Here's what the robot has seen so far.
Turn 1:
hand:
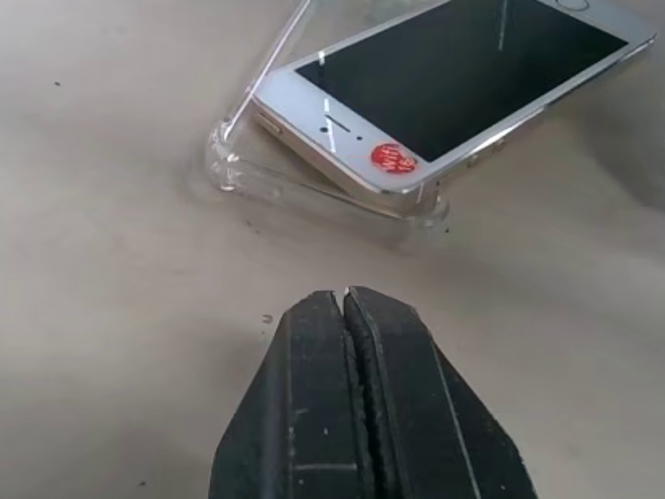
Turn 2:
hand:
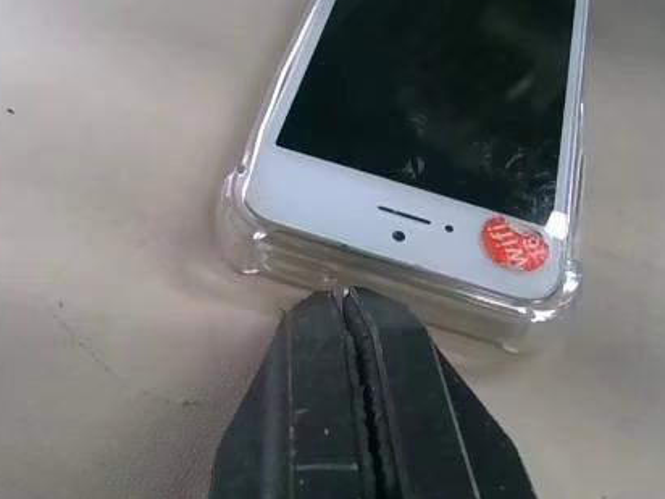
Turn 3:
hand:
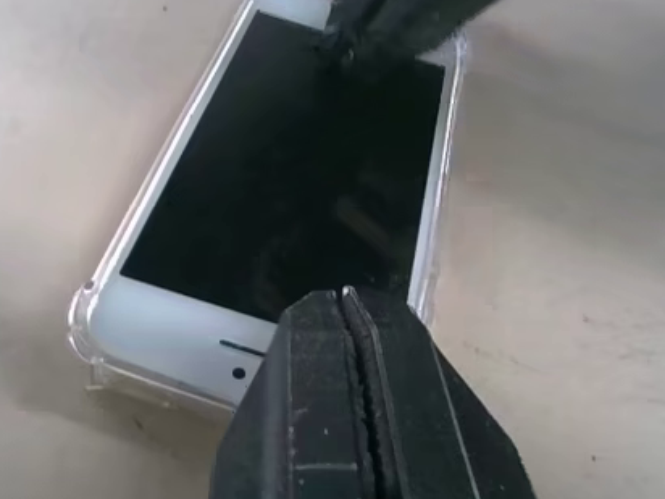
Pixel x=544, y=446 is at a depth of 11.1 centimetres.
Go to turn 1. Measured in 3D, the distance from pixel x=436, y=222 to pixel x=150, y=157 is 6.9 centimetres.
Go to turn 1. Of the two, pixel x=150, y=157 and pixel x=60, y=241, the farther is pixel x=150, y=157.
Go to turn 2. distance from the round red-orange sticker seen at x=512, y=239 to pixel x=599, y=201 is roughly 3.3 centimetres
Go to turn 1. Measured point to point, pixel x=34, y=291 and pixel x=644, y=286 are 13.3 centimetres apart.
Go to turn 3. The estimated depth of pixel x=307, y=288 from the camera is 11.1 centimetres.
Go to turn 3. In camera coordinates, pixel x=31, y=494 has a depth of 9.1 centimetres.
